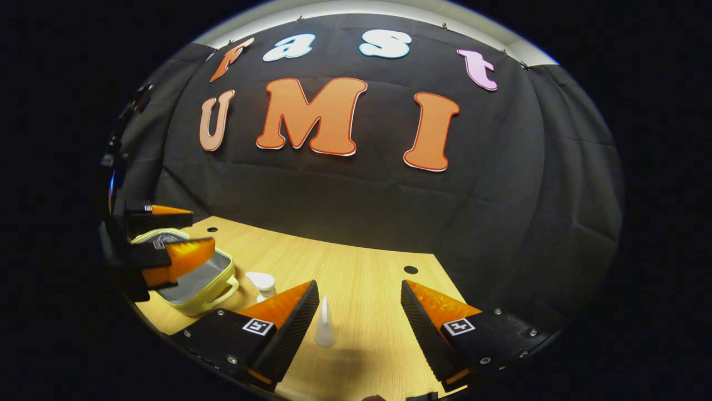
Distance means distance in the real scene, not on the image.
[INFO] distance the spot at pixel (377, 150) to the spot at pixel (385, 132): 70 millimetres
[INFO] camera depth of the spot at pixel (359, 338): 284 millimetres
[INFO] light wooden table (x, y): (367, 262)
